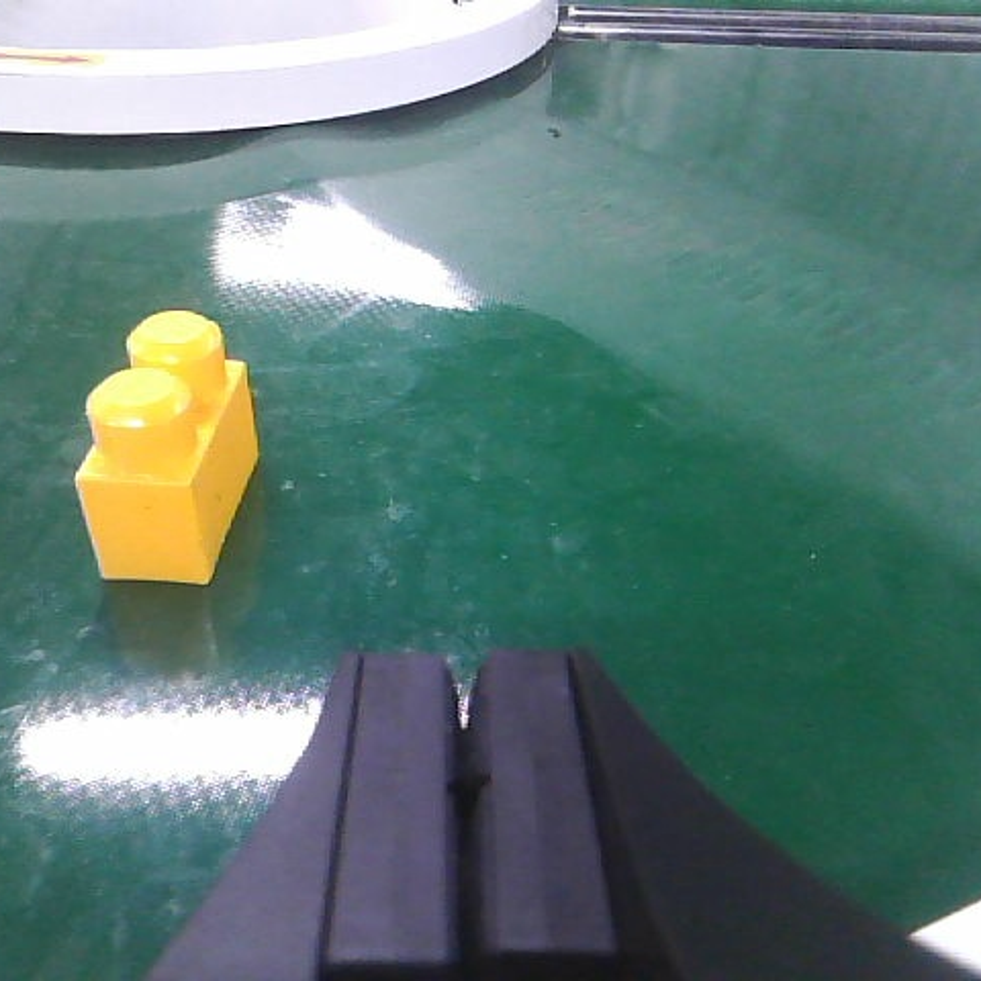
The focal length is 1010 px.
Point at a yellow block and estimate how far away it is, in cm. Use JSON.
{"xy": [170, 462], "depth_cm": 26.7}
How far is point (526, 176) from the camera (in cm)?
52.3
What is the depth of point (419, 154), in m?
0.54
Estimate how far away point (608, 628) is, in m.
0.28
